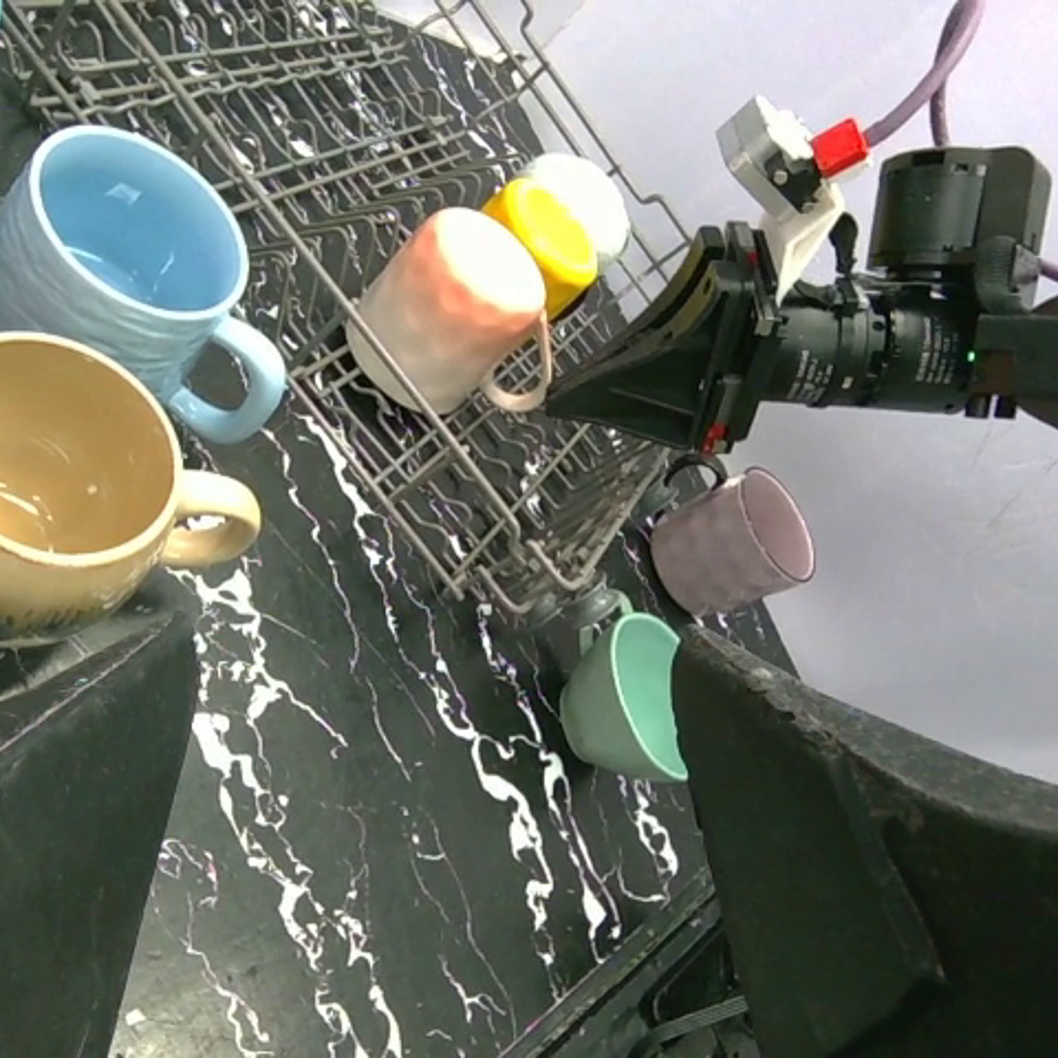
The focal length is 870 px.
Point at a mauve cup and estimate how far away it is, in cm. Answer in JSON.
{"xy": [739, 538], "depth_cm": 59.0}
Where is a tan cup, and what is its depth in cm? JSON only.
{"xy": [27, 486], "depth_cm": 33.3}
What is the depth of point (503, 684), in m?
0.49
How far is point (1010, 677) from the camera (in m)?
0.65
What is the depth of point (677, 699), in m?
0.14
